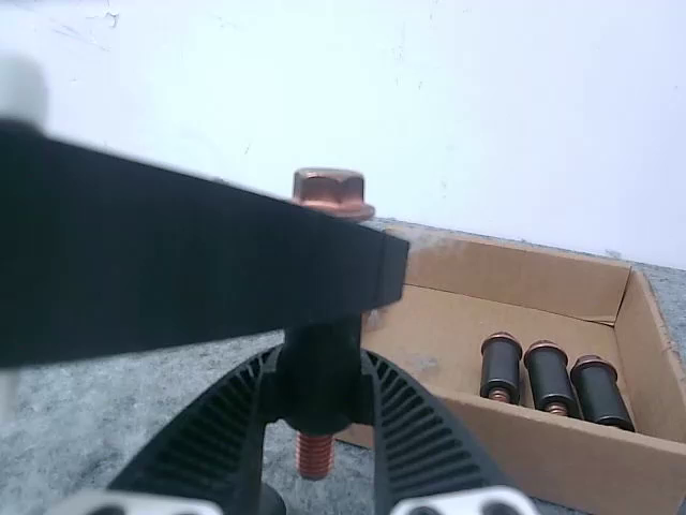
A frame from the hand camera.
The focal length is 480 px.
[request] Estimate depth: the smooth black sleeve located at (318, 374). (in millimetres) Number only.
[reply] 114
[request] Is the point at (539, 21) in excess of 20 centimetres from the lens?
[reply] yes
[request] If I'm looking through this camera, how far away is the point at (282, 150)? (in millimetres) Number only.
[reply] 494
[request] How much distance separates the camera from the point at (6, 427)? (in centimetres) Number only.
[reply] 22.3
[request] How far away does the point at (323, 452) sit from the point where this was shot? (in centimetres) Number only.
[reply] 12.8
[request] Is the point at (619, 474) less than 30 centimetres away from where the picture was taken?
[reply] yes
